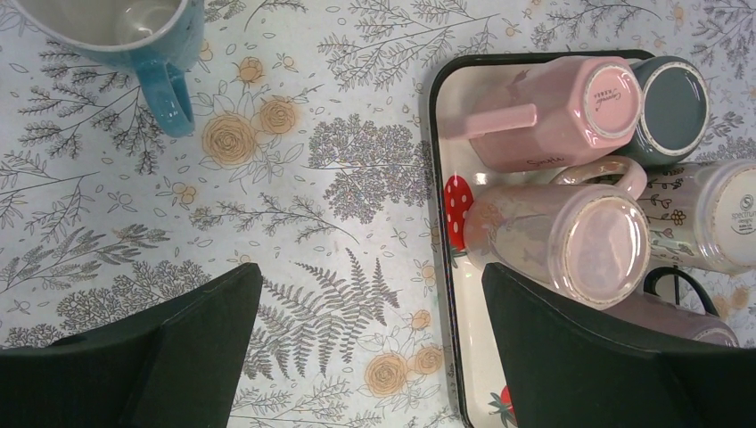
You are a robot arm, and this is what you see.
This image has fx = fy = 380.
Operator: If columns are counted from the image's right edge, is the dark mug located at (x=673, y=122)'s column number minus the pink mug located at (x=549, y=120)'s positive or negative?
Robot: Negative
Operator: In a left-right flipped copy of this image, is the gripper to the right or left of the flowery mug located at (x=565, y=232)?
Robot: Right
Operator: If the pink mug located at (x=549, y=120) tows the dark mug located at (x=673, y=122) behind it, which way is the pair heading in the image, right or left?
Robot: Left
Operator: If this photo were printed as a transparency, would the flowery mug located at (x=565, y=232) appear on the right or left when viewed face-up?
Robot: Right
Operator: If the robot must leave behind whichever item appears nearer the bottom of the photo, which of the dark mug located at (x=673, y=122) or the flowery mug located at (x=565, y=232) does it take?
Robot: The dark mug
